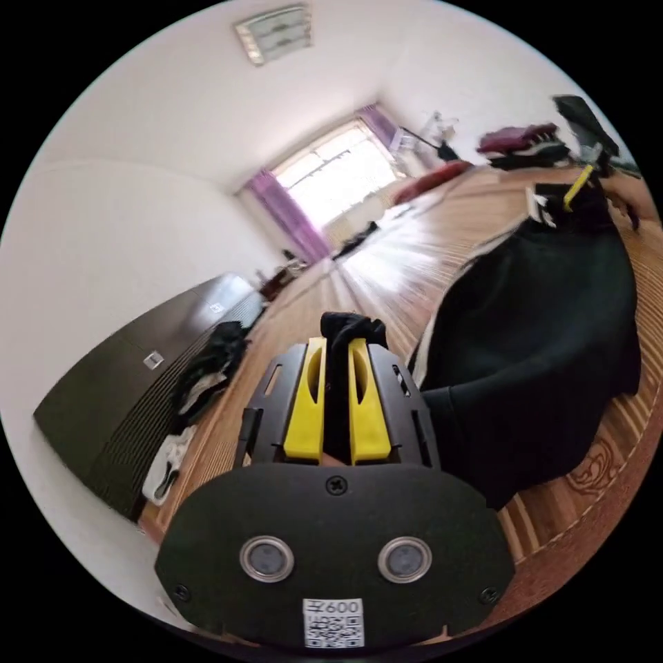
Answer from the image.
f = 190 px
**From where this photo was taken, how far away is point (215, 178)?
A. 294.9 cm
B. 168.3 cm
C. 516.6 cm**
A.

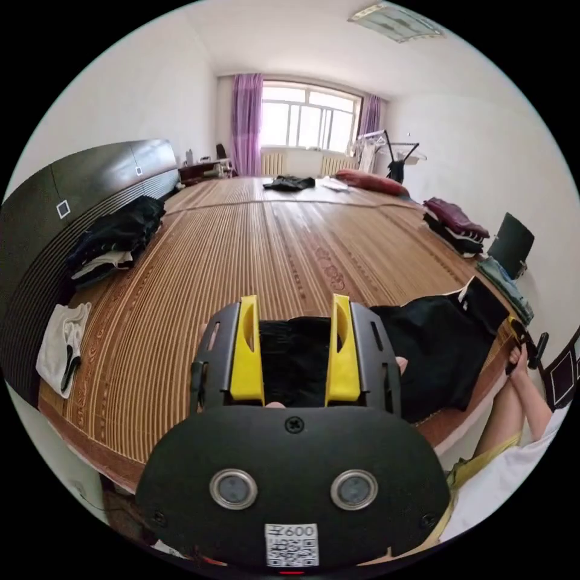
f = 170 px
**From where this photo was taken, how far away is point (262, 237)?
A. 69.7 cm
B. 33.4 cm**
A.

